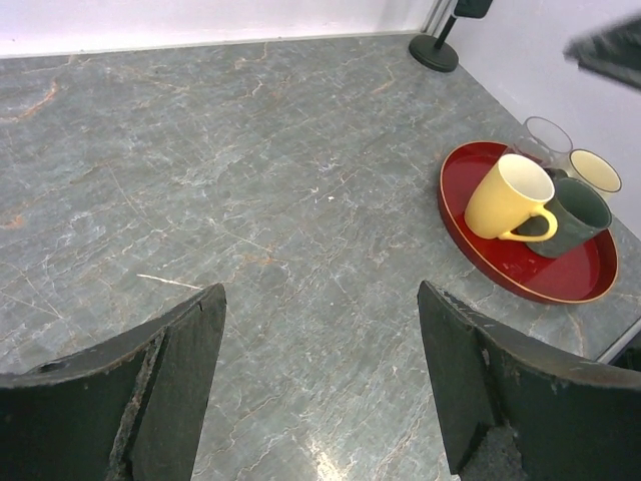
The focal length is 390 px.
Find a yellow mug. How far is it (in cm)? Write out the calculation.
Location: (513, 194)
Opposite edges: (472, 193), (549, 200)
Size in pixels = sqrt((549 - 472)^2 + (200 - 193)^2) = 77 px
Actual size: about 9.5 cm
Distance = focal length * actual size / size in pixels = 390 * 9.5 / 77 = 48.1 cm
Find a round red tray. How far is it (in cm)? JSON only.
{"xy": [582, 276], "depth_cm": 58.1}
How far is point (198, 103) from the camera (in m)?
0.560
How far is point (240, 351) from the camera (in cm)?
38.6
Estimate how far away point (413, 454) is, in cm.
37.6
